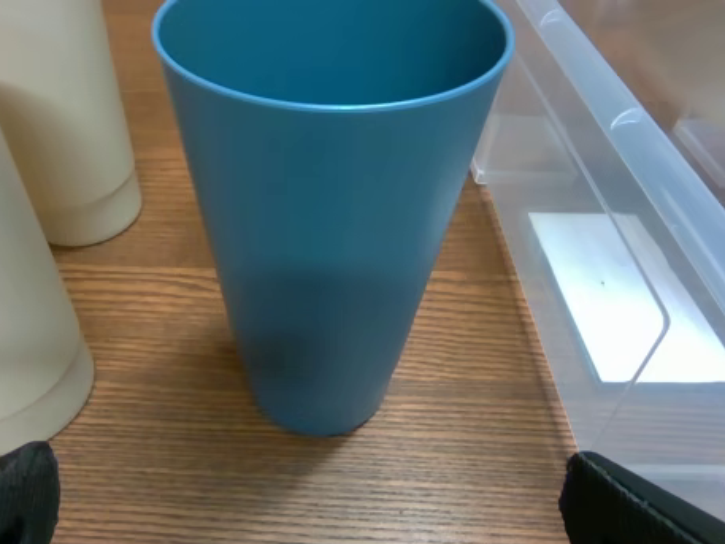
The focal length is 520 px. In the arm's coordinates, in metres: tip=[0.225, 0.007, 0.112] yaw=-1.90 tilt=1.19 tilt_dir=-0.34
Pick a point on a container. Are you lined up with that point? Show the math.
Container: at (678, 327)
Where the gripper would land if lowered vertically: below the picture
Gap right in the picture ≈ 0.110 m
Gap up in the picture ≈ 0.056 m
Picture right, in the arm's axes = (cos(yaw), sin(yaw)) = (cos(-1.90), sin(-1.90)) = (-0.323, -0.946)
Picture up, in the arm's axes = (-sin(yaw), cos(yaw)) = (0.946, -0.323)
Move = gap right × picture right + gap up × picture up = 0.110 × (-0.323, -0.946) + 0.056 × (0.946, -0.323) = (0.017, -0.122) m
New position = tip + move = (0.225, 0.007) + (0.017, -0.122) = (0.242, -0.115) m
Distance to move = √(0.017² + (-0.122)²) = 0.123 m
Lined up (within 0.02 m)? 0.123 ≥ 0.02, so no
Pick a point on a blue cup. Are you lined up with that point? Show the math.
Blue cup: at (332, 89)
Where the gripper would land if lowered vertically: below the picture
Gap right in the picture ≈ 0.006 m
Gap up in the picture ≈ 0.132 m
Picture right, in the arm's axes = (cos(yaw), sin(yaw)) = (cos(-1.90), sin(-1.90)) = (-0.323, -0.946)
Picture up, in the arm's axes = (-sin(yaw), cos(yaw)) = (0.946, -0.323)
Move = gap right × picture right + gap up × picture up = 0.006 × (-0.323, -0.946) + 0.132 × (0.946, -0.323) = (0.123, -0.048) m
New position = tip + move = (0.225, 0.007) + (0.123, -0.048) = (0.348, -0.041) m
Distance to move = √(0.123² + (-0.048)²) = 0.132 m
Lined up (within 0.02 m)? 0.132 ≥ 0.02, so no
